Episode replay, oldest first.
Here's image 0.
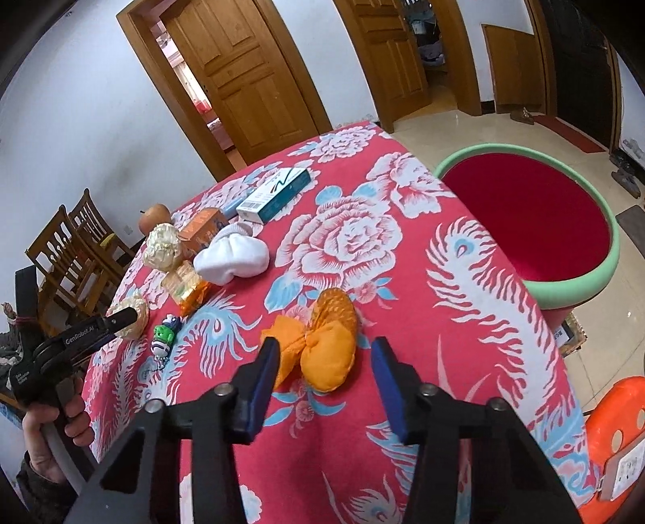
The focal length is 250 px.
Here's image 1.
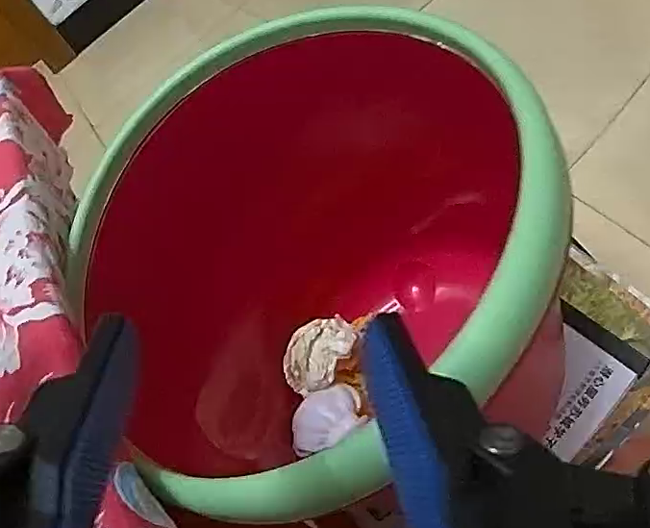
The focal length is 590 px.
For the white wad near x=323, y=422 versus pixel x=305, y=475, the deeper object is the white wad near x=323, y=422.
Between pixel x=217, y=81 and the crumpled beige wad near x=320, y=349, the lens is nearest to pixel x=217, y=81.
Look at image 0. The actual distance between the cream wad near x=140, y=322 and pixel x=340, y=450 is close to 10.1 in.
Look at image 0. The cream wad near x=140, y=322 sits 9.0 in from the camera.
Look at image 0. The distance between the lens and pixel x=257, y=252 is 7.8 in.
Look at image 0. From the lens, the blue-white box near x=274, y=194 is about 10.5 in away.
